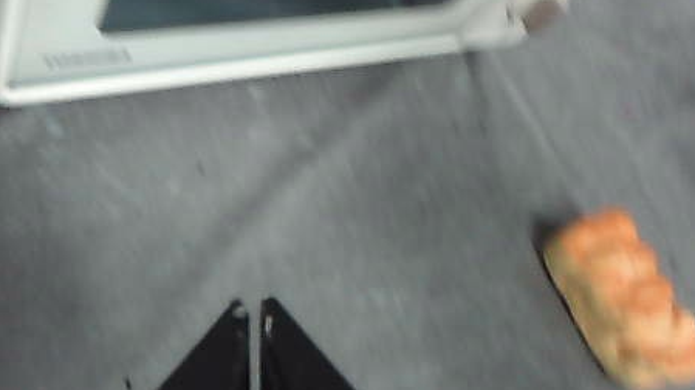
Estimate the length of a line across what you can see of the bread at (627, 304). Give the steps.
Actual span ~ 5.8 cm
Opposite edges: (581, 333), (668, 280)
Span in pixels = sqrt((668 - 581)**2 + (333 - 280)**2) = 102 px
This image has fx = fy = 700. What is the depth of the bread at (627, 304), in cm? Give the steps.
Depth = focal length * actual span / span in pixels = 700 * 5.8 / 102 = 39.8 cm
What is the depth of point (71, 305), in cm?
32.4
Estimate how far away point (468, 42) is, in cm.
48.7
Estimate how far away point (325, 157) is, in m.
0.42
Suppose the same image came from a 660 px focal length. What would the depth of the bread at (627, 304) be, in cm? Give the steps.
Depth = focal length * actual span / span in pixels = 660 * 5.8 / 102 = 37.5 cm
